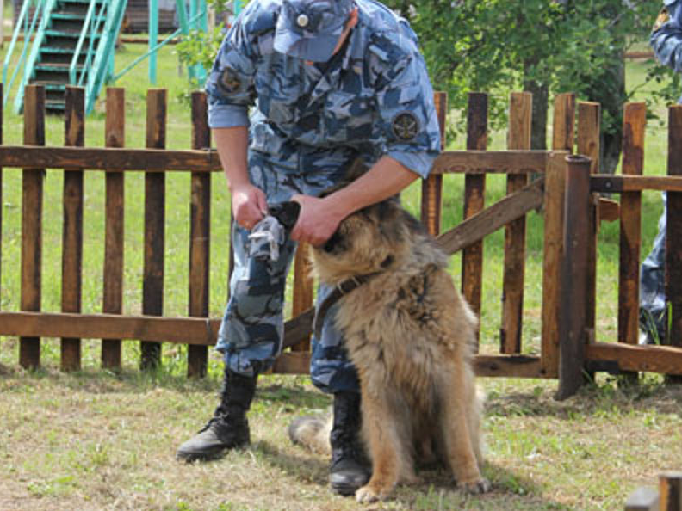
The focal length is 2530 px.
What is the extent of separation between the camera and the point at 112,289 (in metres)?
12.0

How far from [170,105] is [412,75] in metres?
27.6

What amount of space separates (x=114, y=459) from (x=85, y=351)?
3.77 metres

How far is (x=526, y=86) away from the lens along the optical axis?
21.4 meters

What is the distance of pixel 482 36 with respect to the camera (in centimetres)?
2006

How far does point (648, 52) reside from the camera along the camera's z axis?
48.3 m

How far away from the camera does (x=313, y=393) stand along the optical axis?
38.2 feet

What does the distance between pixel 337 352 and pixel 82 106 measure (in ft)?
9.93

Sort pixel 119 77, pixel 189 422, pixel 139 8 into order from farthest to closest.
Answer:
pixel 139 8
pixel 119 77
pixel 189 422

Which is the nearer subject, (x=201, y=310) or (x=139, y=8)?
(x=201, y=310)

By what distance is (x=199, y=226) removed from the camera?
1170 cm

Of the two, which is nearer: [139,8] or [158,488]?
[158,488]

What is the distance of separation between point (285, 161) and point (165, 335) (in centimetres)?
283

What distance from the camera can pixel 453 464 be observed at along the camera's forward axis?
8754mm

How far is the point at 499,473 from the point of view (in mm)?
9206

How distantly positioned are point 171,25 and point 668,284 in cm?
5778

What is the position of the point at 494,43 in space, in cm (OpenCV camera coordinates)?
(119, -164, 1956)

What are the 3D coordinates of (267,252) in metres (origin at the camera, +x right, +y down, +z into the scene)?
(-0.26, -0.01, 8.91)

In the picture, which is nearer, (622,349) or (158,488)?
(158,488)

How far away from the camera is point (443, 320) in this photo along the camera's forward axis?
8.73 metres

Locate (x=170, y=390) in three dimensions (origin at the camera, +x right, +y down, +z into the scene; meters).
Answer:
(-0.76, 0.61, 11.38)

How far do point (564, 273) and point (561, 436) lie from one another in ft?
3.68

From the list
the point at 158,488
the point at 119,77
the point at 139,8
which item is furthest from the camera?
the point at 139,8
